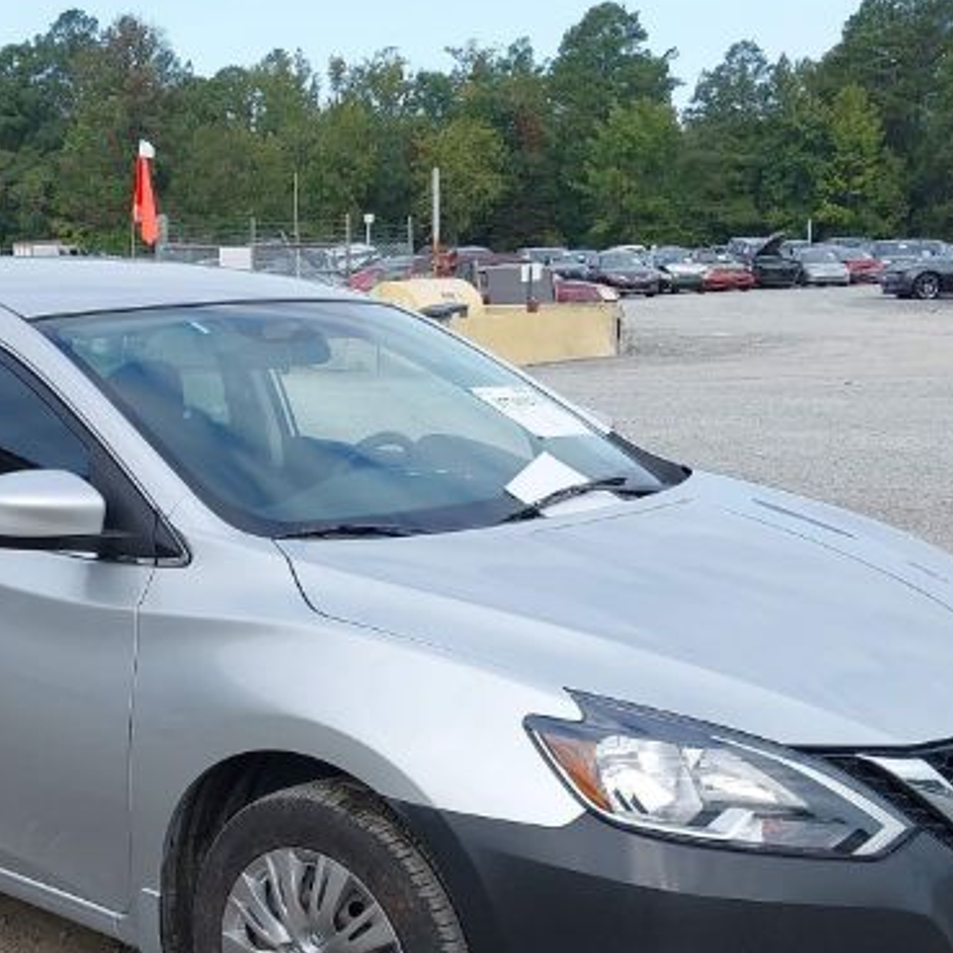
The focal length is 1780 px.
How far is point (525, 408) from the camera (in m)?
4.625
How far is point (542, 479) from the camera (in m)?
4.234
